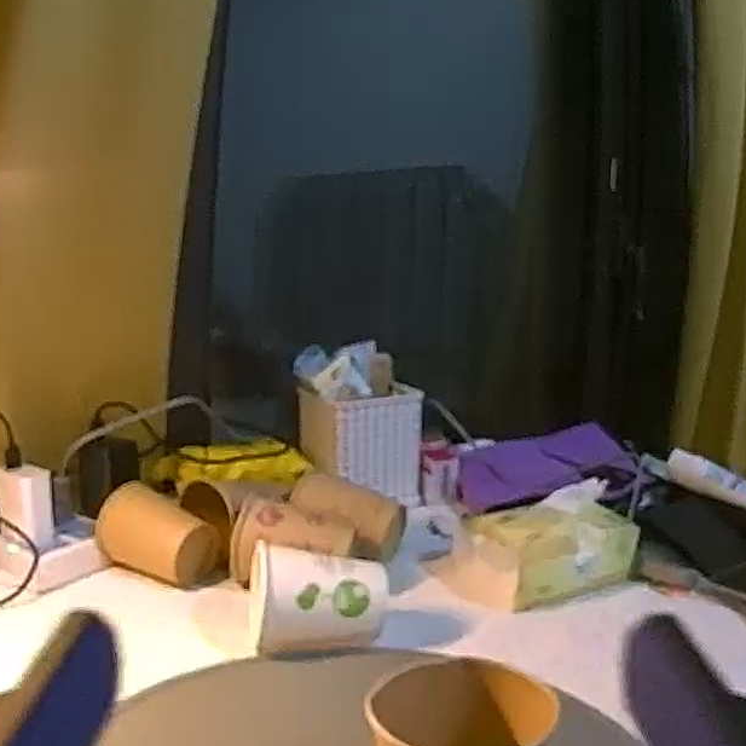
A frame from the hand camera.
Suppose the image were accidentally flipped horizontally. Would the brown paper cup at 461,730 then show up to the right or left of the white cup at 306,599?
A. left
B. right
A. left
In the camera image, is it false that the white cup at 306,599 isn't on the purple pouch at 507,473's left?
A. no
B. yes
B. yes
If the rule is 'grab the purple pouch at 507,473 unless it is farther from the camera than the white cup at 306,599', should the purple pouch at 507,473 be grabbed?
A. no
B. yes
A. no
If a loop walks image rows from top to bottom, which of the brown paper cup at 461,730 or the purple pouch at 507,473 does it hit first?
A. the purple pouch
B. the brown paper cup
A. the purple pouch
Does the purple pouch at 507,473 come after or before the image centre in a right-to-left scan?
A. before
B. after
A. before
